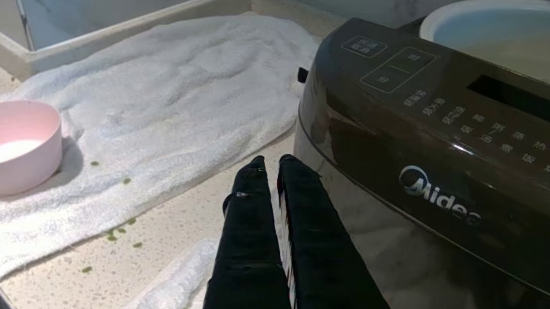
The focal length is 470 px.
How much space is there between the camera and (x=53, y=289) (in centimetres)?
34.9

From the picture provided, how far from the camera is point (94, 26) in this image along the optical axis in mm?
624

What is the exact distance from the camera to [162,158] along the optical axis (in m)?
0.48

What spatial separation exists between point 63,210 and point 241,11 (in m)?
0.52

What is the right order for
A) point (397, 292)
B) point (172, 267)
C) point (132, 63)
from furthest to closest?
point (132, 63)
point (172, 267)
point (397, 292)

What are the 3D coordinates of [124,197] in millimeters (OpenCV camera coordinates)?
(-144, 41, 429)

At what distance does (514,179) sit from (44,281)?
0.34 metres

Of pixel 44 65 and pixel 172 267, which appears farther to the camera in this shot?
pixel 44 65

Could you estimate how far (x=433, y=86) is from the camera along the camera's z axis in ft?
0.80

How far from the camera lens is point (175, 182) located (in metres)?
0.45

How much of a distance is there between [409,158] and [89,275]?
10.76 inches

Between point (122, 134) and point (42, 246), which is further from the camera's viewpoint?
point (122, 134)

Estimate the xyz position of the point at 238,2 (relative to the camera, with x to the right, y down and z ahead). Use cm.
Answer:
(-6.6, -25.6, 80.9)

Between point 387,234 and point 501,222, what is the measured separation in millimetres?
65

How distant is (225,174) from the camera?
47.9 cm

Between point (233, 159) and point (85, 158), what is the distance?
6.08 inches

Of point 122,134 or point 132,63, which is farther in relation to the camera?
point 132,63

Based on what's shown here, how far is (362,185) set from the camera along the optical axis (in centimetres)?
24.6

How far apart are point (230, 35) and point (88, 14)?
0.21 meters

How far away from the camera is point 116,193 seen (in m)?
0.43

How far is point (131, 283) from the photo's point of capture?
1.178ft

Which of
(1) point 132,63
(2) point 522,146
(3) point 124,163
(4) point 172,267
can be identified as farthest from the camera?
(1) point 132,63

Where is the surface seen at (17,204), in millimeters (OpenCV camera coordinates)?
(-236, 46, 405)
